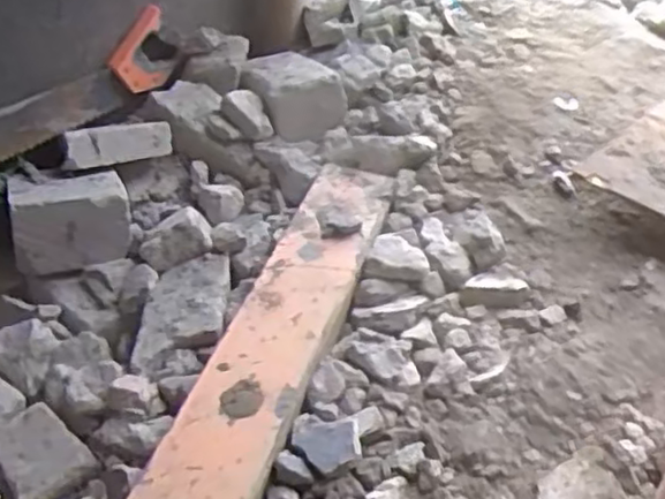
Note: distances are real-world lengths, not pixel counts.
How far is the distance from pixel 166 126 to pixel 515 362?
0.568 metres

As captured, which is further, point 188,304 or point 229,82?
point 229,82

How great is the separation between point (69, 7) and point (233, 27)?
0.357 metres

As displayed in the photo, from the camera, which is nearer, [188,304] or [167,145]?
[188,304]

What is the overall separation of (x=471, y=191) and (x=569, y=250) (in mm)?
159

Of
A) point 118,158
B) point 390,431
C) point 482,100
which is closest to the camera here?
point 390,431

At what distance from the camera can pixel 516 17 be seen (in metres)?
1.357

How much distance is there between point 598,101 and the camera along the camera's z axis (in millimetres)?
1230

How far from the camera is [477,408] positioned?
0.866 metres

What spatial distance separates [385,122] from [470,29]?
0.313 m

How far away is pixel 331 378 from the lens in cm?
87.7

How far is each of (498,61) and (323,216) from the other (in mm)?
447

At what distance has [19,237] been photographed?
0.971m

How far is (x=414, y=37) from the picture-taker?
1316 mm

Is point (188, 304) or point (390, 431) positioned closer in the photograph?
point (390, 431)

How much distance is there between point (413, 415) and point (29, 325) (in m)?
0.458

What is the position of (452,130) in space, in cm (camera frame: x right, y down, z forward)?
(17.7, -17.6, 116.1)

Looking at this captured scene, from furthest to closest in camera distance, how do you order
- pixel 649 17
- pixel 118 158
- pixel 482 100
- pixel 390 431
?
pixel 649 17, pixel 482 100, pixel 118 158, pixel 390 431

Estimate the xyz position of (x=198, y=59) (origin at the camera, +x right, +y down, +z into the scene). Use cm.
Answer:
(-20.6, -29.3, 120.9)

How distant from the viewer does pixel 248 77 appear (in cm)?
119.9

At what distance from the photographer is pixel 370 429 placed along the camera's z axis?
0.837m

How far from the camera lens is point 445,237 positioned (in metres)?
1.034

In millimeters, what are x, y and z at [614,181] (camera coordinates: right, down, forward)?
(362, -87, 1006)
